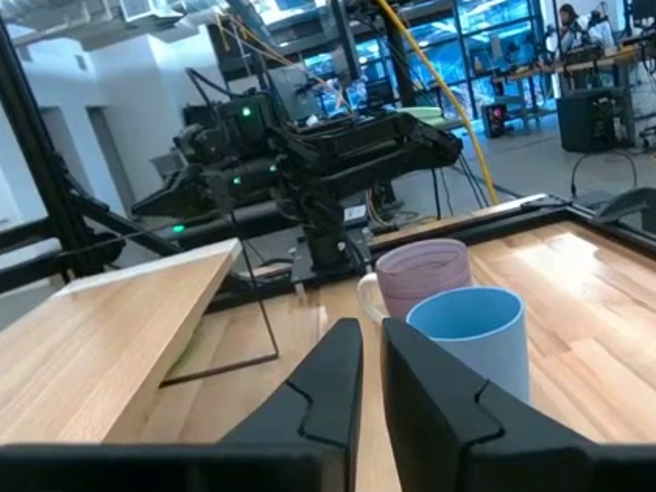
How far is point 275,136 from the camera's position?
70.7cm

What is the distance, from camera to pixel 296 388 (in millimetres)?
72

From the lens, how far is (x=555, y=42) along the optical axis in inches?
192.38

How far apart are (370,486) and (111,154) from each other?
5.365 meters

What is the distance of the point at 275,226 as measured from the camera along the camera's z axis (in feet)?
3.832

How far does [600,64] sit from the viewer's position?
461.7 centimetres

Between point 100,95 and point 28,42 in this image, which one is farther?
point 100,95

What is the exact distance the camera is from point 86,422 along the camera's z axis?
23.8cm

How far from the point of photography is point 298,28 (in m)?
4.751

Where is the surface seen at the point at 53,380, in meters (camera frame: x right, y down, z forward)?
(-0.164, 0.081, 0.299)

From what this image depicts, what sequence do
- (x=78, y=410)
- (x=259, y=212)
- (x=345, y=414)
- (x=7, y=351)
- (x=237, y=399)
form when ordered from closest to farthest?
(x=345, y=414), (x=78, y=410), (x=7, y=351), (x=237, y=399), (x=259, y=212)

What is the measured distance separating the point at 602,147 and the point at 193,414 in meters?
5.192

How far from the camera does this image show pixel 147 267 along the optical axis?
1.718 ft

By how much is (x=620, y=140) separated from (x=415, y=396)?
17.908 ft

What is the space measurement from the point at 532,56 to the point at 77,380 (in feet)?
18.190

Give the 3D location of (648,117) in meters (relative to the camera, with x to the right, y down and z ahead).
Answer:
(2.909, -1.165, 4.539)

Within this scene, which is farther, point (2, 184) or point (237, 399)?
point (2, 184)

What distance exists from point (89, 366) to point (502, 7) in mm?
5547

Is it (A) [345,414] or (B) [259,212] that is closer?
(A) [345,414]

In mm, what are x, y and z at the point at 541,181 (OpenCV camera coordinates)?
(1755, -531, 4136)

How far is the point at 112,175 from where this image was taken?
200.39 inches

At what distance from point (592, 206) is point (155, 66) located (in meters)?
5.235

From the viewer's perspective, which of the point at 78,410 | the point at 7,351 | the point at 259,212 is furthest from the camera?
the point at 259,212
